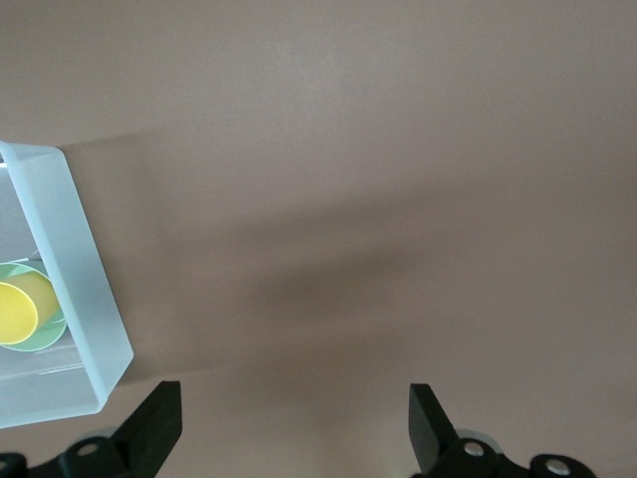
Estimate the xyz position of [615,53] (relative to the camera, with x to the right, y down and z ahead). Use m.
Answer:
(0.344, -0.222, 0.448)

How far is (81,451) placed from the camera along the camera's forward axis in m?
0.10

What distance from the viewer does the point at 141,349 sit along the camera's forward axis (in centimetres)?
54.9

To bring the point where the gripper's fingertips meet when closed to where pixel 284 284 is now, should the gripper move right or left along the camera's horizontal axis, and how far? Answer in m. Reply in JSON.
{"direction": "left", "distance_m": 0.040}

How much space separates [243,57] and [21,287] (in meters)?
0.37

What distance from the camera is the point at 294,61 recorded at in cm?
44.9

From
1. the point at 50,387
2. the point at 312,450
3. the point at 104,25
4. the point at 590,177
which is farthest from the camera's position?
the point at 312,450

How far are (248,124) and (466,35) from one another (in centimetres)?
27.5

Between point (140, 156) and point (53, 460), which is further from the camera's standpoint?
point (140, 156)

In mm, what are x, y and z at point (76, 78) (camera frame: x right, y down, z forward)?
(-290, -195, 452)

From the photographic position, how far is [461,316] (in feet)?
1.76

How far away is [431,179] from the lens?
19.14 inches

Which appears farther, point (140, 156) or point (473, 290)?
point (473, 290)

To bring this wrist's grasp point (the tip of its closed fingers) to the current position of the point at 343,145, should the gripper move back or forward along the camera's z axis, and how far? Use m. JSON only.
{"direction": "forward", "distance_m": 0.310}

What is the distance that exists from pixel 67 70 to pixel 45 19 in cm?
5.5

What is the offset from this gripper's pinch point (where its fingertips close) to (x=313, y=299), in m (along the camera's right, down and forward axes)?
(-0.001, 0.014, 0.364)

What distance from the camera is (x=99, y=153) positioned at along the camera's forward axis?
18.74 inches

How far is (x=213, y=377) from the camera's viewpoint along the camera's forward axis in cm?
56.2

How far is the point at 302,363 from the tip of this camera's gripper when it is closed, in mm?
407

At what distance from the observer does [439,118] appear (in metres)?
0.47

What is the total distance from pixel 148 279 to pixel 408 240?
35.3cm

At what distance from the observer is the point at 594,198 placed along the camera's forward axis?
49.4cm

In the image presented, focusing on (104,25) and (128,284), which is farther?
(128,284)

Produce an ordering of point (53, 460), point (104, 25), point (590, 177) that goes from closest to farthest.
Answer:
point (53, 460)
point (104, 25)
point (590, 177)

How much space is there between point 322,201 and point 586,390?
486mm

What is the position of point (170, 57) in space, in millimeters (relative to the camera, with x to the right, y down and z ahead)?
(-176, -217, 447)

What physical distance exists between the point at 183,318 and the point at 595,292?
0.57 m
